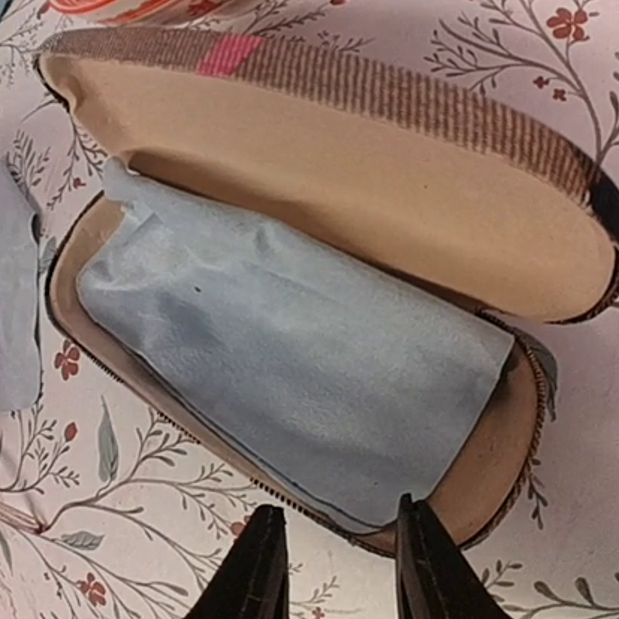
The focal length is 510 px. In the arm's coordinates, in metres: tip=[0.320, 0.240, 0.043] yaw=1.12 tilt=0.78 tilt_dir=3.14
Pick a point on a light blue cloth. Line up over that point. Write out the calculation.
Light blue cloth: pixel (343, 377)
Spot straight below the gripper: (375, 502)
Error right in the image ≈ -0.008 m
Error up in the image ≈ 0.031 m
Image right, in the arm's axes = (cos(yaw), sin(yaw)) = (cos(1.12), sin(1.12)) = (0.436, 0.900)
Image up, in the arm's axes = (-sin(yaw), cos(yaw)) = (-0.900, 0.436)
Move = error right * image right + error up * image up = -0.008 * (0.436, 0.900) + 0.031 * (-0.900, 0.436) = (-0.031, 0.006) m
New position = tip + move = (0.320, 0.240) + (-0.031, 0.006) = (0.289, 0.246) m
Distance to move = sqrt((-0.031)^2 + 0.006^2) = 0.032 m
Already lined up (within 0.02 m)? 0.032 >= 0.02, so no
